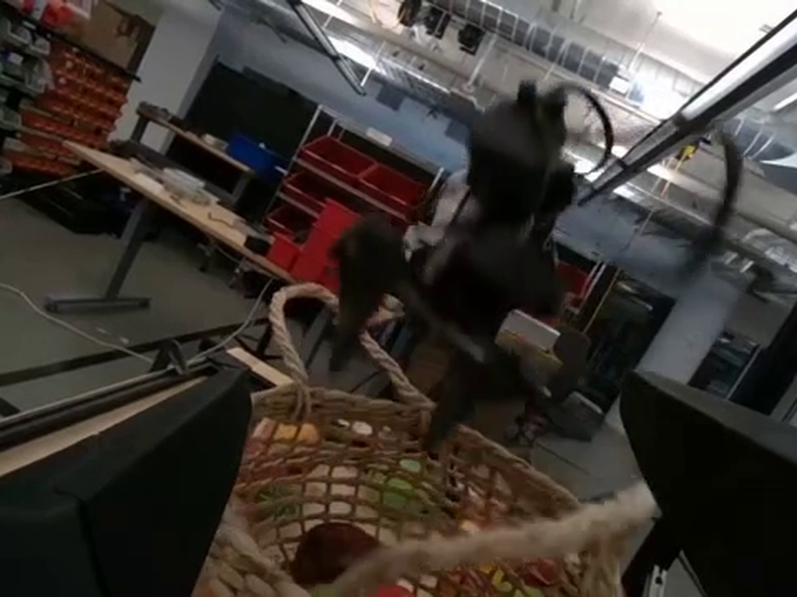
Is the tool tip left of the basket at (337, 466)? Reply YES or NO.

NO

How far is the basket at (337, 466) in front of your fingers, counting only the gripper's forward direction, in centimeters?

It's 27.4 cm.

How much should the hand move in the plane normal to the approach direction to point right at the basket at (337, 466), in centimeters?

Move the gripper 5.9 cm to the left and 22.2 cm down.

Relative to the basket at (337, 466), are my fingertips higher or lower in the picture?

In the picture, the fingertips appear higher than the basket at (337, 466).

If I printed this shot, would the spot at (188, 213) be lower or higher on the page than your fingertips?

In the shot, the spot at (188, 213) appears higher than the fingertips.

